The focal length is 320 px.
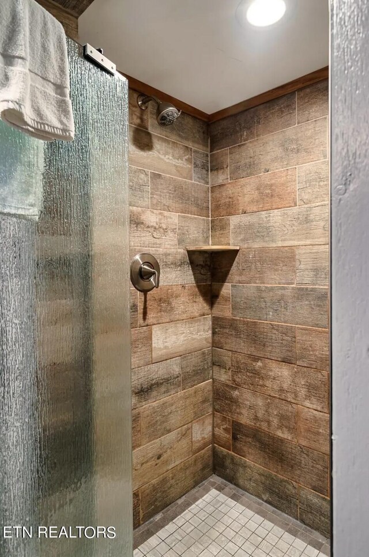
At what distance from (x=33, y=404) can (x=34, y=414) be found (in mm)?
28

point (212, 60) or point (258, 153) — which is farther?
point (258, 153)

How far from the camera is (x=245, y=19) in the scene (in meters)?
1.23

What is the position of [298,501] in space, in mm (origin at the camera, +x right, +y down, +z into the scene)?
(587, 1149, 1642)

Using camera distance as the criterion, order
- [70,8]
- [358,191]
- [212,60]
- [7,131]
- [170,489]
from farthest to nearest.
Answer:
[170,489] → [212,60] → [70,8] → [7,131] → [358,191]

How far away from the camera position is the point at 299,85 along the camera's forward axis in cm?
162

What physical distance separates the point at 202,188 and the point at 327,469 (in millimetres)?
1660

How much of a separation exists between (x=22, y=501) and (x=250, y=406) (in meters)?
1.32

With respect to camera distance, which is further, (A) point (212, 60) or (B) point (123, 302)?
(A) point (212, 60)

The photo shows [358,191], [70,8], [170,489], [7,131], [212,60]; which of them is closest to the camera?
[358,191]

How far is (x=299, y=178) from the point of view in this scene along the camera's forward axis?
1.64 meters

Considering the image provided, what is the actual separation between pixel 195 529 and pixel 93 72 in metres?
2.03

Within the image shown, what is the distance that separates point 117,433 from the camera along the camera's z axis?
1.03 m

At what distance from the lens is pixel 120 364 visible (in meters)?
1.04

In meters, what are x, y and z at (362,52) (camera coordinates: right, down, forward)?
(0.14, -0.17, 0.24)

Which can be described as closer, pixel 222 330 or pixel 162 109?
pixel 162 109

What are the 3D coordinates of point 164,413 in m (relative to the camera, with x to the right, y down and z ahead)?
(-0.11, 0.75, 1.76)

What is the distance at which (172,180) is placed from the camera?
1823 mm

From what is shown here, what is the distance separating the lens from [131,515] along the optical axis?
1.06 metres

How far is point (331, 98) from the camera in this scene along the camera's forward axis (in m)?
0.27

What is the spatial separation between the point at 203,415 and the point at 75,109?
1761 millimetres

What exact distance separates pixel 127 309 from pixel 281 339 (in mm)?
993

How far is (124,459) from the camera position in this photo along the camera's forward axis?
1047 mm
